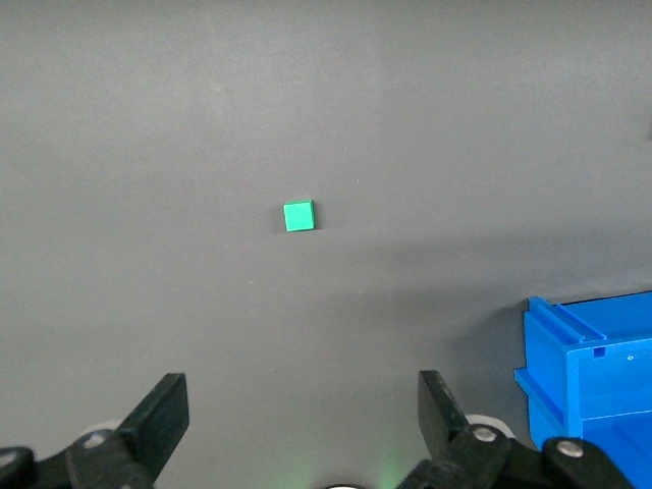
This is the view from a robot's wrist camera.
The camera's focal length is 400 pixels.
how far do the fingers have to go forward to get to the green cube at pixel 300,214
37.2 cm.
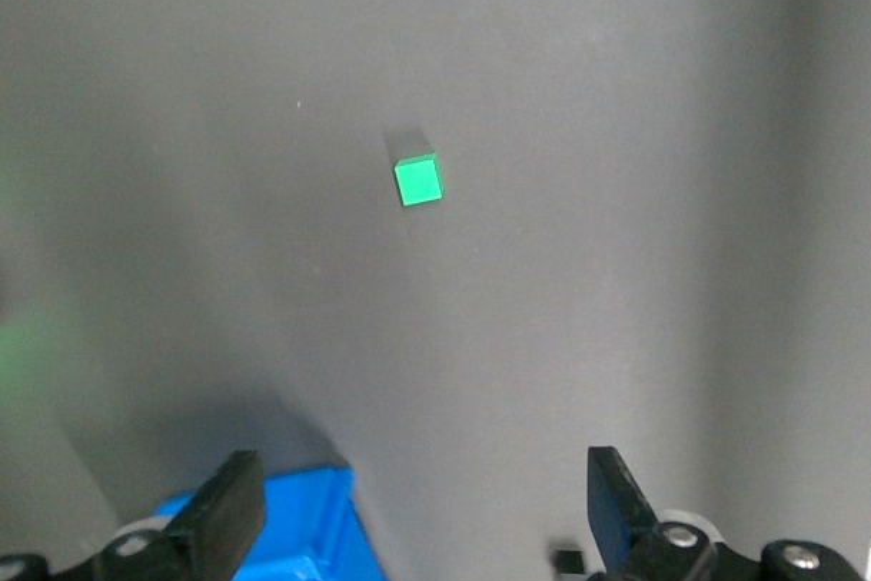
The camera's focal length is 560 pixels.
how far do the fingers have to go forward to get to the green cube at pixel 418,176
34.5 cm.
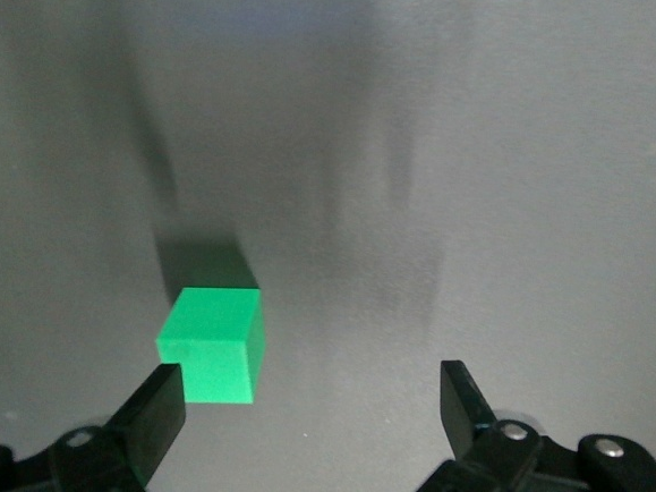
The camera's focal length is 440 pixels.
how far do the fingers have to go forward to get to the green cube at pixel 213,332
1.1 cm.
